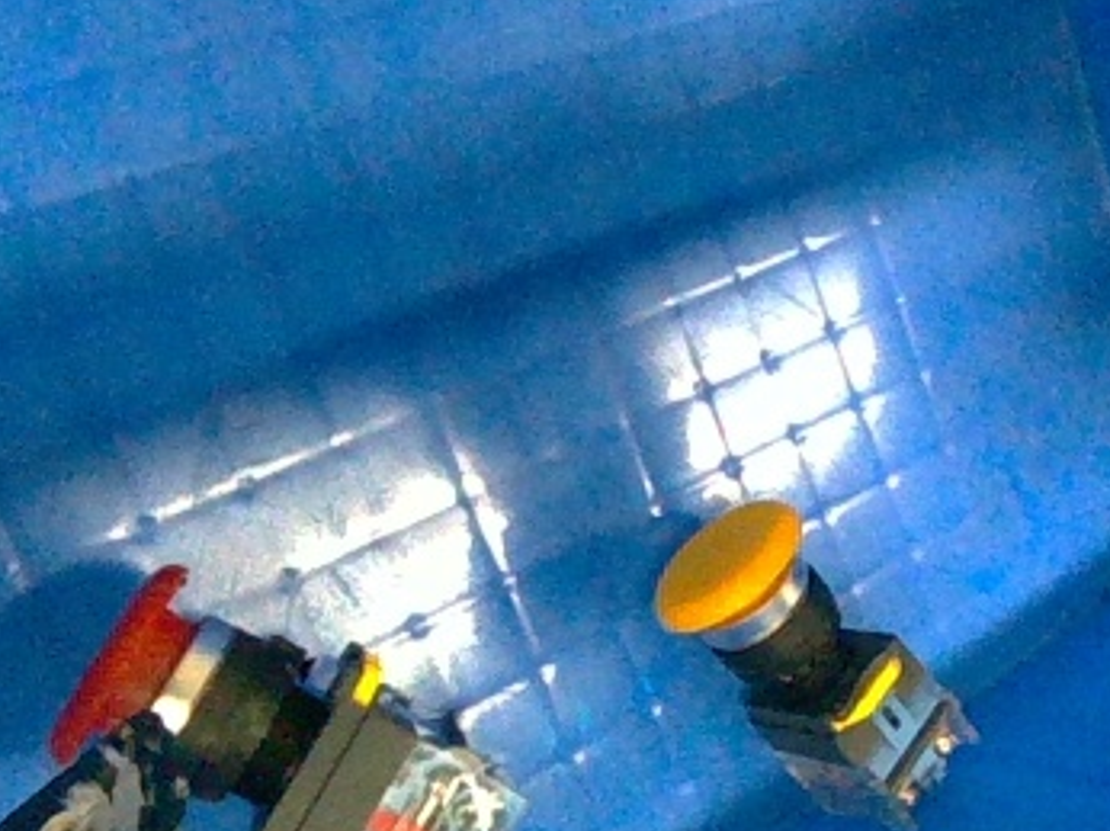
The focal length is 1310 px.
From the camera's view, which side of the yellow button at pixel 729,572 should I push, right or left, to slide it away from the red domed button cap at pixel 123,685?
left
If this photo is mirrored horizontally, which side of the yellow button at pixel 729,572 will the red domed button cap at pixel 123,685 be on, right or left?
right
